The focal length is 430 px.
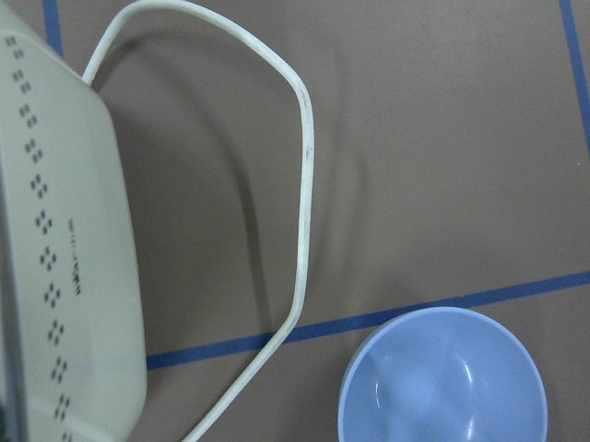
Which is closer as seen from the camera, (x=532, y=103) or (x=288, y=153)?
(x=288, y=153)

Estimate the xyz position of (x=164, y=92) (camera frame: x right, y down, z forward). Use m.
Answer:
(-0.093, -0.093, 0.306)

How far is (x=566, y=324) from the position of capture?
1.095 ft

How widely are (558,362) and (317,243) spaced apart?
21.1 cm

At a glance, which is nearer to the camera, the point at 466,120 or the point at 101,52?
the point at 101,52

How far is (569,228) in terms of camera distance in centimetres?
33.6

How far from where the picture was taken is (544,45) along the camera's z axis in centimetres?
33.9

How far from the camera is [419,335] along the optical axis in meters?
0.307

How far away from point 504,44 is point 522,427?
0.924 feet

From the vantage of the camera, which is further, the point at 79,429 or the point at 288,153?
the point at 288,153

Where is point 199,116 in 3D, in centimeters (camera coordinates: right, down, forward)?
(-6.9, -7.7, 30.8)

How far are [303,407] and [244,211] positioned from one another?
0.148 m

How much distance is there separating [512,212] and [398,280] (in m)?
0.105

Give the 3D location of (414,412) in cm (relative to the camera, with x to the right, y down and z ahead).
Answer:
(8.8, 14.0, 31.5)

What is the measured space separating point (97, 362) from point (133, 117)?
180 millimetres

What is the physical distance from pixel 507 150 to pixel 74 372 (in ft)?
1.058

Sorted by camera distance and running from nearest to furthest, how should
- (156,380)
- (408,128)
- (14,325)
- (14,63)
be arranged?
(14,325) < (14,63) < (156,380) < (408,128)

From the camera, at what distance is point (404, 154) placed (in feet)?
1.062

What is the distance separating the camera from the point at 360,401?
0.300 meters

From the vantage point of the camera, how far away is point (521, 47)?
13.28 inches

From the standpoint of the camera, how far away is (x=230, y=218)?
1.008ft

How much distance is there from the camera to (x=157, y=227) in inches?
11.88

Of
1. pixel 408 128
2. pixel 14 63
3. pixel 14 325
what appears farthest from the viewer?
pixel 408 128
